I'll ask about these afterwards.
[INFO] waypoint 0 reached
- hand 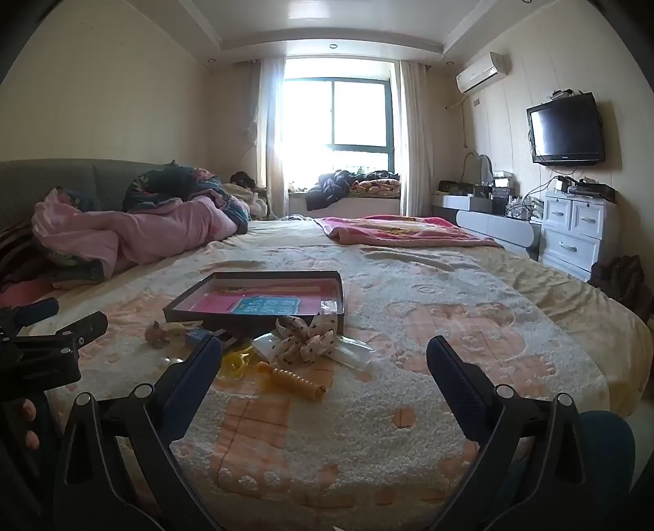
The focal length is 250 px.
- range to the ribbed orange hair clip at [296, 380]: 0.239 meters
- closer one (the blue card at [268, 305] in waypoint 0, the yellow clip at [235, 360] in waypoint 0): The yellow clip
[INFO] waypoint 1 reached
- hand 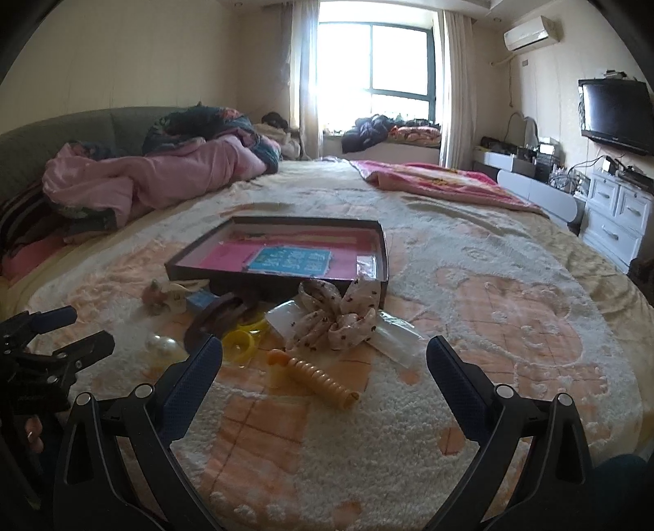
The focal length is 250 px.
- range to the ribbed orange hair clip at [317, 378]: 0.177 meters
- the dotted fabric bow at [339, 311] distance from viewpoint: 0.234 meters
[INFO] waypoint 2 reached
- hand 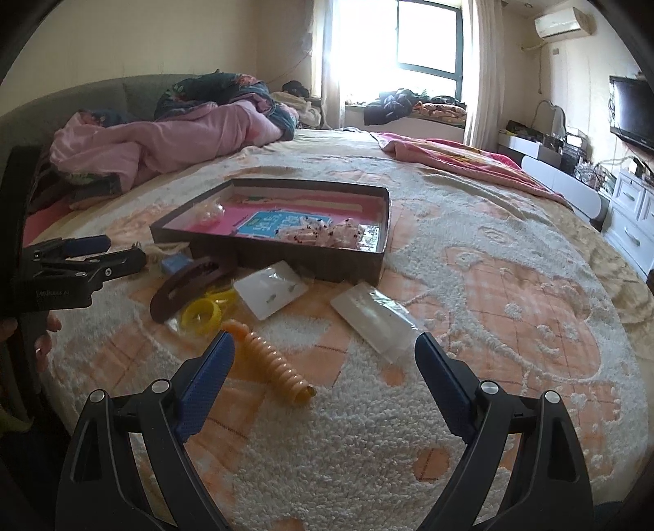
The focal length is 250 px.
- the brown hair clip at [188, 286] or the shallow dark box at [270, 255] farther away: The shallow dark box
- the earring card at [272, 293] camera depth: 0.214 meters
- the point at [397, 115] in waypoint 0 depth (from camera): 2.898 meters
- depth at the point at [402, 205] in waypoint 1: 0.682 meters
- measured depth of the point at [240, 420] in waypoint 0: 0.202 meters
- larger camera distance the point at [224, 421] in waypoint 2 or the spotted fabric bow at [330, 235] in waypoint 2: The spotted fabric bow at [330, 235] in waypoint 2
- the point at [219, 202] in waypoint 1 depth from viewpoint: 0.739 meters
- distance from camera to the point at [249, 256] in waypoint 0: 0.852 meters
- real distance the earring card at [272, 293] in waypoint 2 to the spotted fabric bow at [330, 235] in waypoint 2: 0.079 meters
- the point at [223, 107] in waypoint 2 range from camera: 0.790 meters
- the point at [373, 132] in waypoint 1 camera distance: 2.539 meters
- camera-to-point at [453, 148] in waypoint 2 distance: 1.166 meters
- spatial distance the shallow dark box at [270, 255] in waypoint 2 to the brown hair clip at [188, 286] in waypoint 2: 0.088 meters
